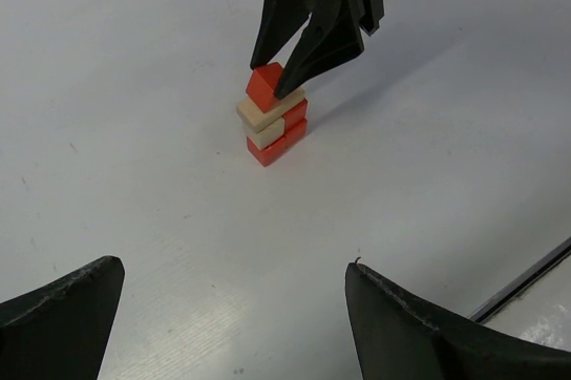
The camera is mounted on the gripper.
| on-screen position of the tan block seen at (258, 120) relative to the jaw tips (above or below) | above |
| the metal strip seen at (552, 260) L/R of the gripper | right |
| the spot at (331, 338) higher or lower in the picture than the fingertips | lower |
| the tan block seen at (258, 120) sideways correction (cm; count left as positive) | -1.4 |
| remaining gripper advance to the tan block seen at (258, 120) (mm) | 226 |
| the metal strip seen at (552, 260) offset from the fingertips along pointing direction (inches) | 5.7 |
